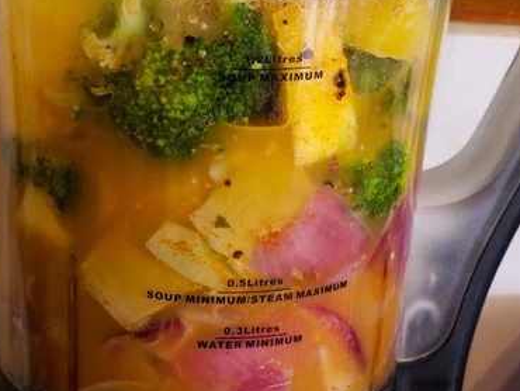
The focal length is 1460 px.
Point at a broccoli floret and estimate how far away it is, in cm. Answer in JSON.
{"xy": [193, 86], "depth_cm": 42.6}
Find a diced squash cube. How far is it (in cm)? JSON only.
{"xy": [318, 92], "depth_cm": 43.5}
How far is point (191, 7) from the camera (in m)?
0.424
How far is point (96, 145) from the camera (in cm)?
43.9
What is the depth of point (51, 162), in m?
0.451
